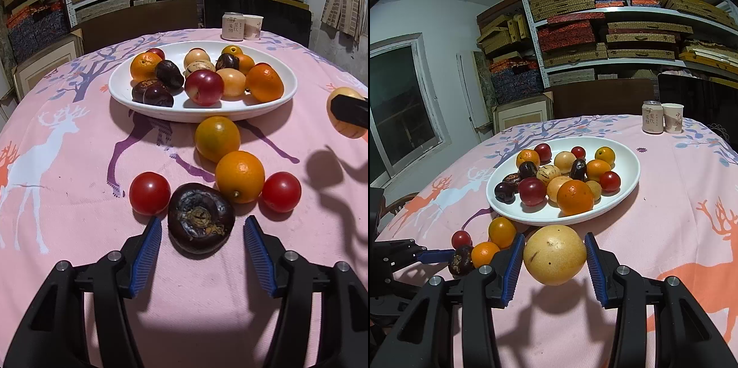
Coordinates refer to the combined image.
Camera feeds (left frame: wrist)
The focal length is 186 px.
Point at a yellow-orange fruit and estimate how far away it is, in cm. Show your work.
Pixel: (217, 138)
Opposite edges: (197, 149), (236, 125)
Size in pixels = √((236 − 197)² + (149 − 125)²) = 46 px
True size ≈ 3.6 cm
Depth = focal length × true size ÷ size in pixels = 186 × 3.6 ÷ 46 = 14.6 cm
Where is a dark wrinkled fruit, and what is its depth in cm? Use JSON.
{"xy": [201, 221], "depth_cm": 10.9}
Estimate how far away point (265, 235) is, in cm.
9.2
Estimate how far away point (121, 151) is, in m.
0.167
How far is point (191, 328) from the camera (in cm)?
8.3
